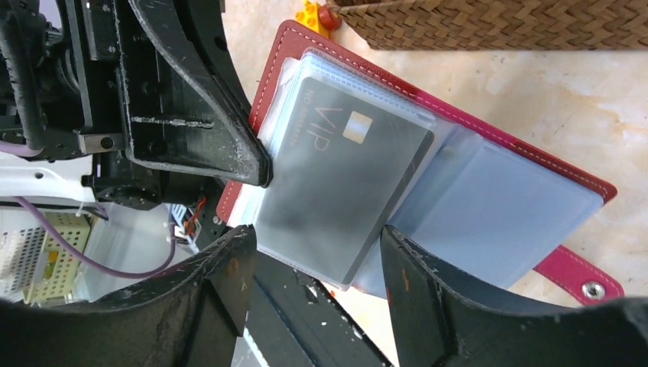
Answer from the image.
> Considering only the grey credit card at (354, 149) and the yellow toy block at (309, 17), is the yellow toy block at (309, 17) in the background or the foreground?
the background
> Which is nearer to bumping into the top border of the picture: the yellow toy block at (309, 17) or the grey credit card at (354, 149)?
the yellow toy block
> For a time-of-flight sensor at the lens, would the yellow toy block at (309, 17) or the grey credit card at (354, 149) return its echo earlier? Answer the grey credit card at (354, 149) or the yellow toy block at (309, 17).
the grey credit card
